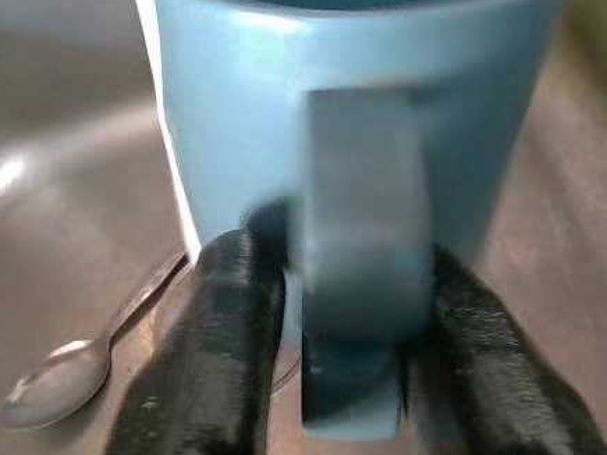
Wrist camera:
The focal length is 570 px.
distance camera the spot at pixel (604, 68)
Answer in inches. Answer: About 9.9 in
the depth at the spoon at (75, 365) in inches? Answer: About 10.4 in
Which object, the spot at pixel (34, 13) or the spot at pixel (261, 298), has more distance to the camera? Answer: The spot at pixel (34, 13)
